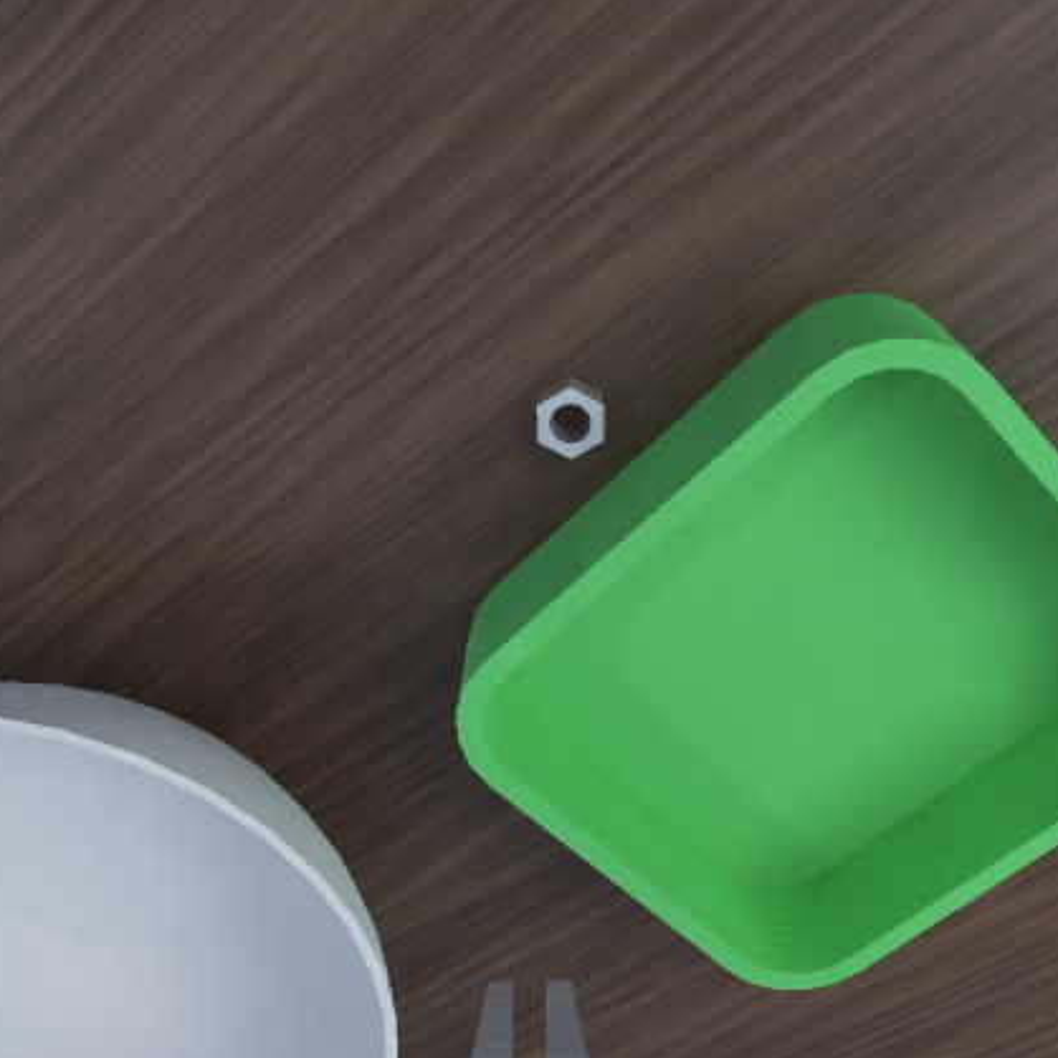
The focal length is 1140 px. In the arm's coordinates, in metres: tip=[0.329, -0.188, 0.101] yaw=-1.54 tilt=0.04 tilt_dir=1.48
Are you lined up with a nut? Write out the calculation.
Nut: pixel (570, 439)
Spot straight below the gripper: (555, 447)
Offset right in the picture ≈ 0.004 m
Offset up in the picture ≈ 0.005 m
Picture right, in the arm's axes = (cos(yaw), sin(yaw)) = (cos(-1.54), sin(-1.54)) = (0.031, -1.000)
Picture up, in the arm's axes = (-sin(yaw), cos(yaw)) = (1.000, 0.031)
Move = offset right * picture right + offset up * picture up = 0.004 * (0.031, -1.000) + 0.005 * (1.000, 0.031) = (0.005, -0.004) m
Target = tip + move = (0.329, -0.188) + (0.005, -0.004) = (0.334, -0.192) m
Length of the move = sqrt(0.005^2 + (-0.004)^2) = 0.006 m
Lined up (within 0.02 m)? 0.006 < 0.02, so yes
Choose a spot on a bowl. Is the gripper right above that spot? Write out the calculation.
Bowl: pixel (102, 978)
Spot straight below the gripper: (555, 447)
Offset right in the picture ≈ -0.147 m
Offset up in the picture ≈ -0.184 m
Picture right, in the arm's axes = (cos(yaw), sin(yaw)) = (cos(-1.54), sin(-1.54)) = (0.031, -1.000)
Picture up, in the arm's axes = (-sin(yaw), cos(yaw)) = (1.000, 0.031)
Move = offset right * picture right + offset up * picture up = -0.147 * (0.031, -1.000) + (-0.184) * (1.000, 0.031) = (-0.189, 0.141) m
Target = tip + move = (0.329, -0.188) + (-0.189, 0.141) = (0.140, -0.047) m
Length of the move = sqrt((-0.189)^2 + 0.141^2) = 0.236 m
Lined up (within 0.02 m)? 0.236 >= 0.02, so no
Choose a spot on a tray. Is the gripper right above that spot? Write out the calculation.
Tray: pixel (833, 654)
Spot straight below the gripper: (555, 447)
Offset right in the picture ≈ 0.077 m
Offset up in the picture ≈ -0.058 m
Picture right, in the arm's axes = (cos(yaw), sin(yaw)) = (cos(-1.54), sin(-1.54)) = (0.031, -1.000)
Picture up, in the arm's axes = (-sin(yaw), cos(yaw)) = (1.000, 0.031)
Move = offset right * picture right + offset up * picture up = 0.077 * (0.031, -1.000) + (-0.058) * (1.000, 0.031) = (-0.056, -0.079) m
Target = tip + move = (0.329, -0.188) + (-0.056, -0.079) = (0.273, -0.267) m
Length of the move = sqrt((-0.056)^2 + (-0.079)^2) = 0.097 m
Lined up (within 0.02 m)? 0.097 >= 0.02, so no
